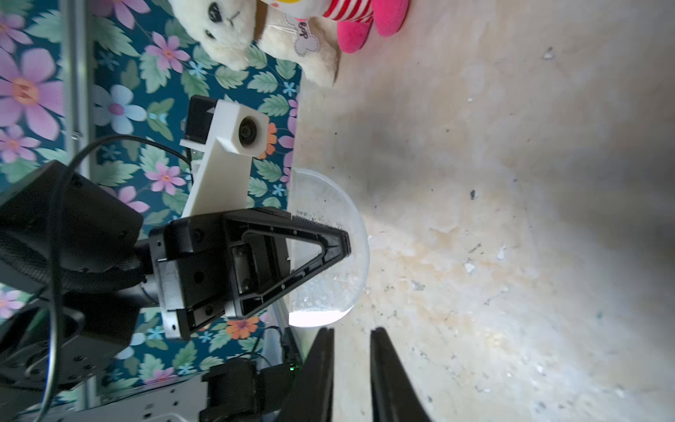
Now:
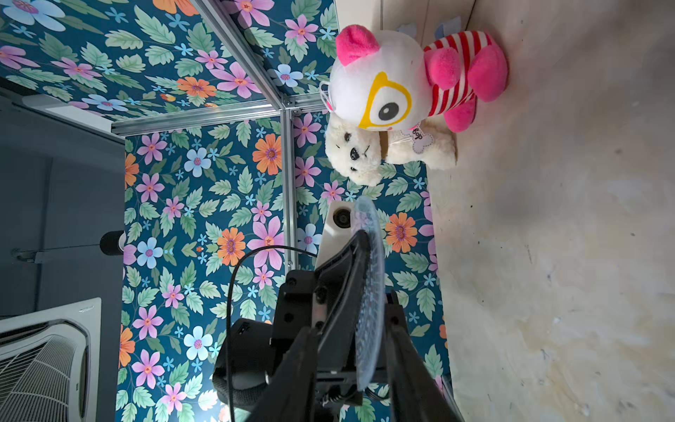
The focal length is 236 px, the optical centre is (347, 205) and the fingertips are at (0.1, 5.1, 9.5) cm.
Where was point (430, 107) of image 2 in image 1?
[327, 6]
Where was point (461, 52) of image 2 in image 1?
out of view
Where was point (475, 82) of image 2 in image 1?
[377, 5]
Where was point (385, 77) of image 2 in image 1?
out of view
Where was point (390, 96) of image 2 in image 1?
out of view
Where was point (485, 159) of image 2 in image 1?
[360, 93]
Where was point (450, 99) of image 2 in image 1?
[350, 10]
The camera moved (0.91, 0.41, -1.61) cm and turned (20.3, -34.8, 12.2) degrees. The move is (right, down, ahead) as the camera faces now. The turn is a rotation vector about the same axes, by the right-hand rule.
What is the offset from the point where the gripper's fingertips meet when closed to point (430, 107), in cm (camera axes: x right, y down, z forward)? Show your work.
Same point in image 1: (327, 6)
Lens distortion: small, but non-square pixels can throw off triangulation
Estimated depth ≈ 25.9 cm
Right of the camera ≈ 9.1 cm
Down from the camera ≈ -10.1 cm
Offset = (right, down, depth) - fingertips = (9.1, -10.1, 25.9) - (0.1, 5.1, 9.5) = (9.0, -15.2, 16.4) cm
Would the fingertips close on that exact spot? no
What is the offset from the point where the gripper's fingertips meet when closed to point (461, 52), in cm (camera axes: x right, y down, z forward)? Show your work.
Same point in image 1: out of view, so can't triangulate
Estimated depth ≈ 23.5 cm
Right of the camera ≈ 11.4 cm
Down from the camera ≈ -14.2 cm
Offset = (right, down, depth) - fingertips = (11.4, -14.2, 23.5) - (0.1, 5.1, 9.5) = (11.3, -19.3, 14.0) cm
Would the fingertips close on that exact spot? no
